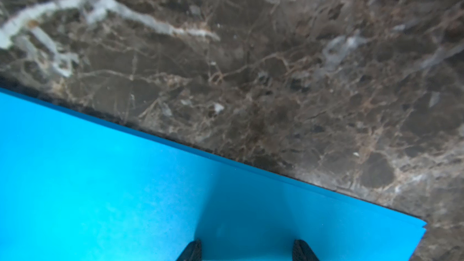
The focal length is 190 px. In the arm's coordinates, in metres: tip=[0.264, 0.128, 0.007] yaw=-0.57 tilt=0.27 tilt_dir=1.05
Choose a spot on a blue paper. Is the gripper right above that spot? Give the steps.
Blue paper: pixel (100, 197)
Going straight down, the gripper lands at: (245, 247)
Offset right in the picture ≈ -0.070 m
Offset up in the picture ≈ 0.025 m
Picture right, in the arm's axes = (cos(yaw), sin(yaw)) = (cos(-0.57), sin(-0.57)) = (0.842, -0.540)
Picture up, in the arm's axes = (-sin(yaw), cos(yaw)) = (0.540, 0.842)
Move = offset right × picture right + offset up × picture up = -0.070 × (0.842, -0.540) + 0.025 × (0.540, 0.842) = (-0.045, 0.059) m
Target = tip + move = (0.264, 0.128) + (-0.045, 0.059) = (0.219, 0.187) m
Length of the move = √((-0.045)² + 0.059²) = 0.074 m
Lined up (within 0.02 m)? 0.074 ≥ 0.02, so no
